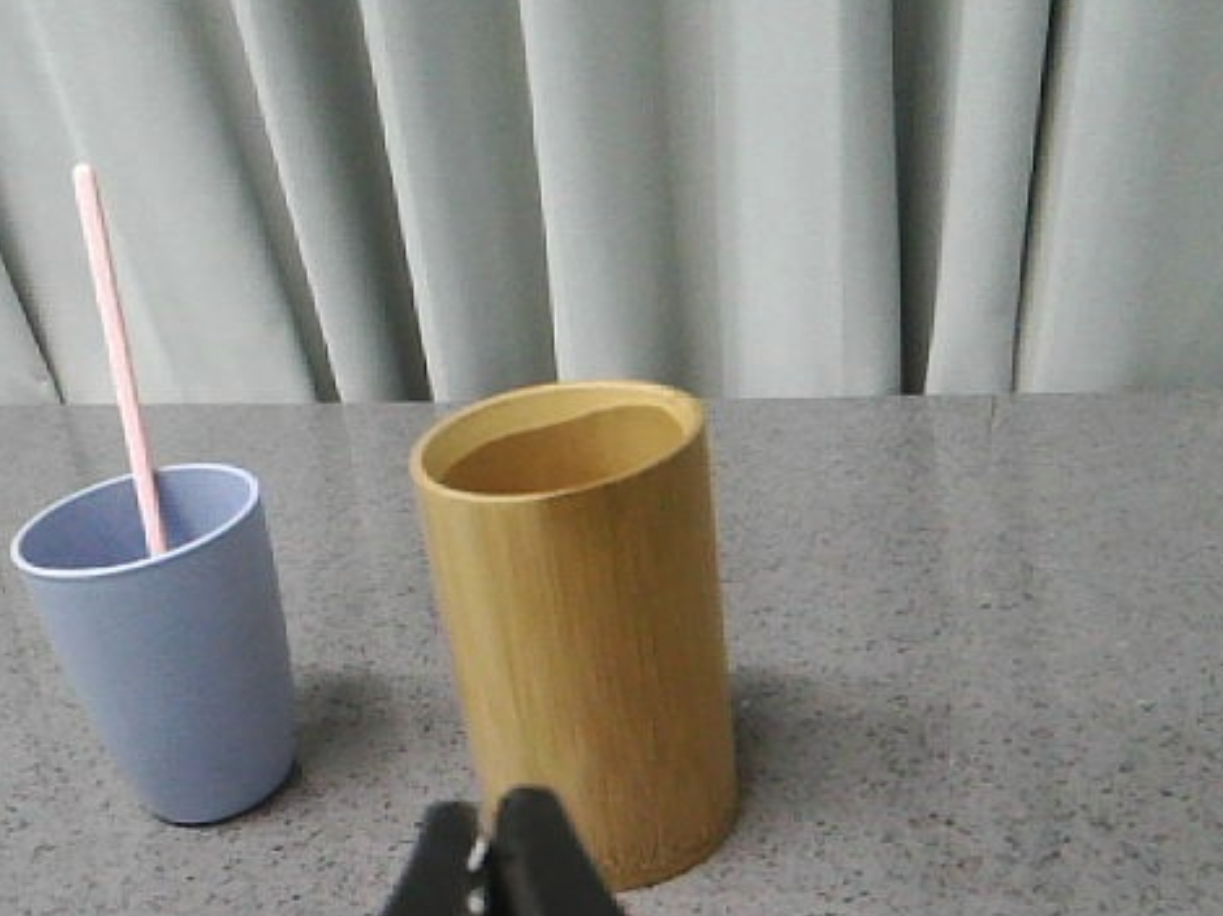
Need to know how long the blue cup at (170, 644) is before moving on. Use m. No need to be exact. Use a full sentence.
Based on the photo, the length of the blue cup at (170, 644) is estimated at 0.12 meters.
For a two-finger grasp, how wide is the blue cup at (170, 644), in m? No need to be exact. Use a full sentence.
For the blue cup at (170, 644), the width is 0.07 meters.
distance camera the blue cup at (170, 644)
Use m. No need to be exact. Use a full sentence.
From the lens, the blue cup at (170, 644) is about 0.39 meters away.
